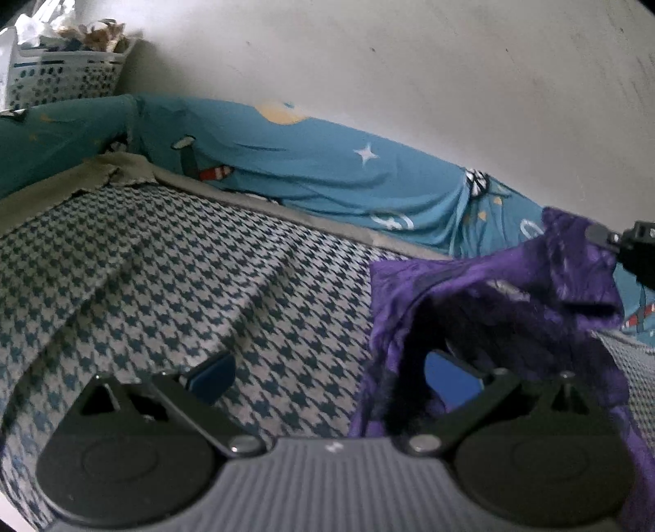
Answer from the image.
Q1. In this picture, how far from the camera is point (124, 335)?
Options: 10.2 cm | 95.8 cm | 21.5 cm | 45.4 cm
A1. 21.5 cm

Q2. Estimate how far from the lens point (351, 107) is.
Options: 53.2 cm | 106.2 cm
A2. 53.2 cm

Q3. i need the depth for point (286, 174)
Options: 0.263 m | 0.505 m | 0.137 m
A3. 0.505 m

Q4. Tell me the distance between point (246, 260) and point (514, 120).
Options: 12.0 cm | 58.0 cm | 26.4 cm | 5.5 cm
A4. 58.0 cm

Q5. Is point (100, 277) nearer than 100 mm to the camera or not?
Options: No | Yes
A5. No

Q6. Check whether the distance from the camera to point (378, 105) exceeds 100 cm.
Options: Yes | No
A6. No

